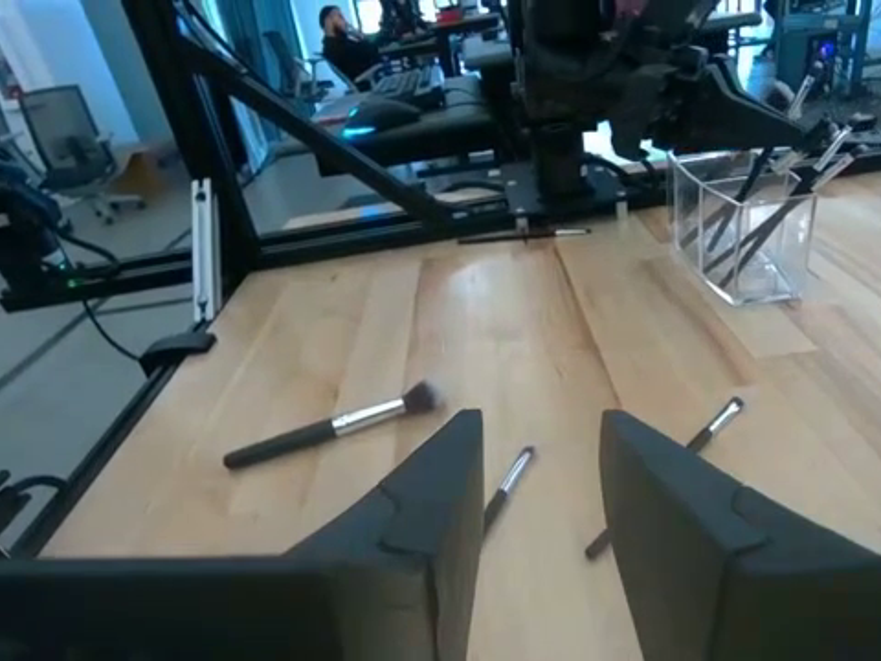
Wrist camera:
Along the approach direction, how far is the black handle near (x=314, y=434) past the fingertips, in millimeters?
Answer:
Close to 227 millimeters.
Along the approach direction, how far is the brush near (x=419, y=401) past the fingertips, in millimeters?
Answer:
Close to 248 millimeters.
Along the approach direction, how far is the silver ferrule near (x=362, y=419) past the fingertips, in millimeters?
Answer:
Close to 239 millimeters.
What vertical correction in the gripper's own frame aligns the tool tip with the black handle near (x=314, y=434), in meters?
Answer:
The TCP, moving up or down in gripper coordinates to center on the black handle near (x=314, y=434), needs to go 0.131 meters down.
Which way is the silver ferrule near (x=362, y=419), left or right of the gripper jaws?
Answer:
Left.
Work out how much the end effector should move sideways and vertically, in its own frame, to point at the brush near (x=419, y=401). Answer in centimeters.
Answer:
Aligning the claw with the brush near (x=419, y=401) in the tool frame takes 5.6 centimeters to the left and 11.9 centimeters down.
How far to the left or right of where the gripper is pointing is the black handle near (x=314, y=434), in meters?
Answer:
Maybe 0.119 meters to the left.
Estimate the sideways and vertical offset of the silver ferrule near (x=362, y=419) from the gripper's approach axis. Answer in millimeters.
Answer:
You'd move 92 millimeters to the left and 127 millimeters down.
